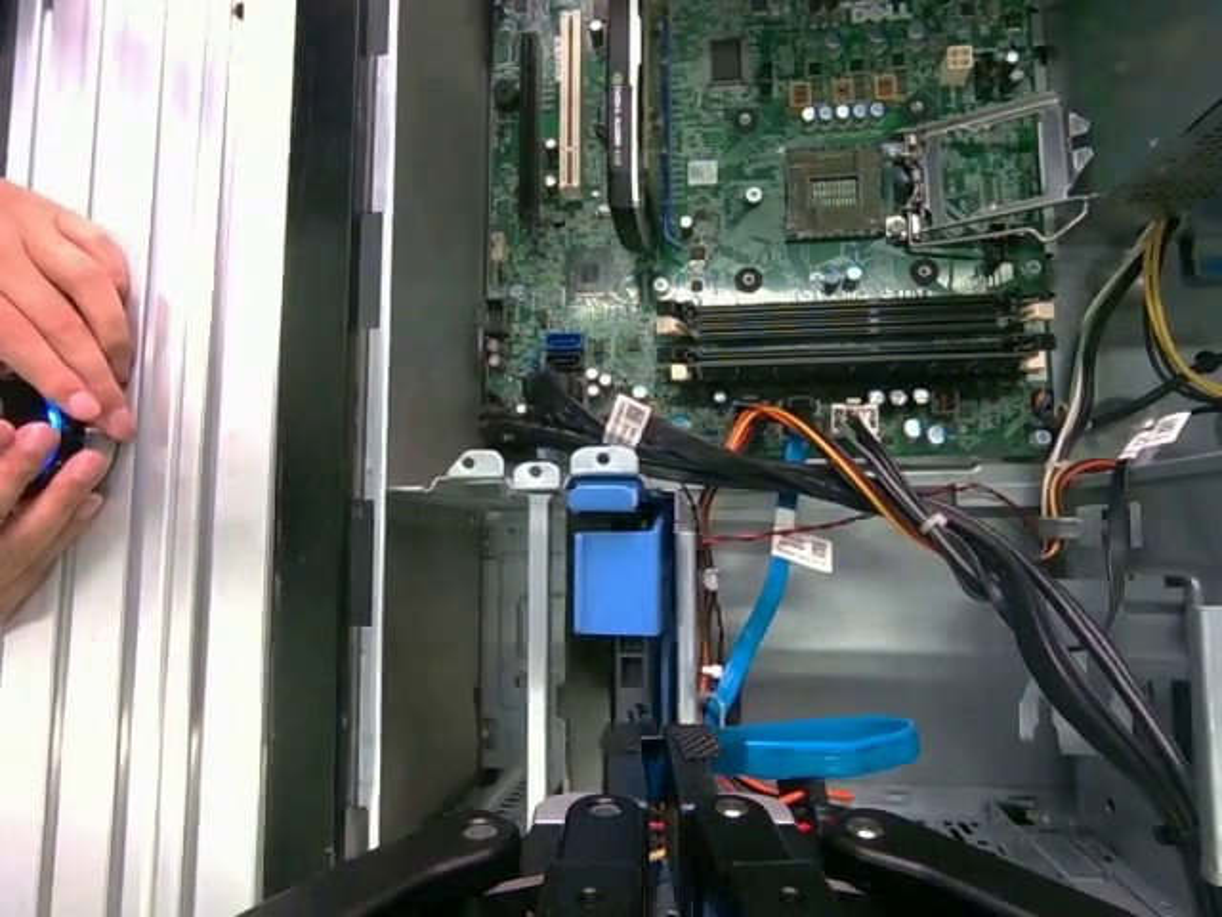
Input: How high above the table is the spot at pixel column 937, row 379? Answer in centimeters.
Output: 2.2
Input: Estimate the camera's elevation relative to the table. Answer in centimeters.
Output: 35.4
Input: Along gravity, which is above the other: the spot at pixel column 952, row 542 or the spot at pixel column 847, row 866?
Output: spot at pixel column 847, row 866
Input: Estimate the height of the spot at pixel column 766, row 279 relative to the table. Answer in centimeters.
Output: 1.7
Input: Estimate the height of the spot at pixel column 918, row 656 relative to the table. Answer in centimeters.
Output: 0.0
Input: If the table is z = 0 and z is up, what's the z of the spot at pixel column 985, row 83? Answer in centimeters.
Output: 1.9
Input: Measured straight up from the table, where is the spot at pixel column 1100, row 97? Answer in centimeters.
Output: 5.3
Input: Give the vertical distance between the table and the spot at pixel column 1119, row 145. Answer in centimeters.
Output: 6.4
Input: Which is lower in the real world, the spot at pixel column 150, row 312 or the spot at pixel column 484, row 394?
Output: spot at pixel column 150, row 312
